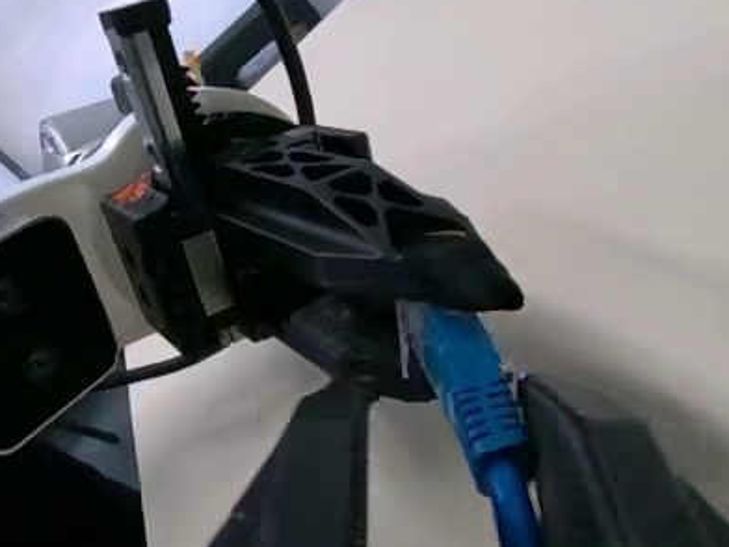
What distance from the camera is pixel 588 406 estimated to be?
0.259 feet

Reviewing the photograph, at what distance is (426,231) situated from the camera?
0.115 metres

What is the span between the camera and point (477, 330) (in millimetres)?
108

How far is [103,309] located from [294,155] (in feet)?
0.191

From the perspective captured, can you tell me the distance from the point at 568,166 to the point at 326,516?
22.1 cm

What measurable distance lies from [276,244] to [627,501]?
3.44 inches

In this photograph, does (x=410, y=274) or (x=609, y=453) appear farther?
(x=410, y=274)

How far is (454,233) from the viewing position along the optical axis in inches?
4.48

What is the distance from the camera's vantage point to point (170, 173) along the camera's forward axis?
0.153 meters

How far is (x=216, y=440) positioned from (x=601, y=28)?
0.235 m

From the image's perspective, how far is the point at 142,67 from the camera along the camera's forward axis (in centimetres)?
14.4

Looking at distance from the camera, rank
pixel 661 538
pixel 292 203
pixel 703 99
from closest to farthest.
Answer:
1. pixel 661 538
2. pixel 292 203
3. pixel 703 99

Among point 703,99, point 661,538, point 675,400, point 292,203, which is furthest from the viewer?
point 703,99

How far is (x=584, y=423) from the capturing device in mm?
75

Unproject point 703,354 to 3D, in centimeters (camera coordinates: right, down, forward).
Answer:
(8.4, 2.0, 17.9)

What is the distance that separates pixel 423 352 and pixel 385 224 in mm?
21

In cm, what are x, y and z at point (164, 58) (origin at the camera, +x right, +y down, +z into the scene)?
(-3.8, -4.1, 14.5)

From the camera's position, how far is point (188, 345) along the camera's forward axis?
0.547 ft

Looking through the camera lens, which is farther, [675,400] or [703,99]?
[703,99]

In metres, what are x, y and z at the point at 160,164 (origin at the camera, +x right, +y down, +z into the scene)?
(-0.042, -0.022, 0.154)

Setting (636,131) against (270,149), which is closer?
(270,149)

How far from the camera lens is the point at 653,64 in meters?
0.276

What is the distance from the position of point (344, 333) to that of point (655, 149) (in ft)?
0.480
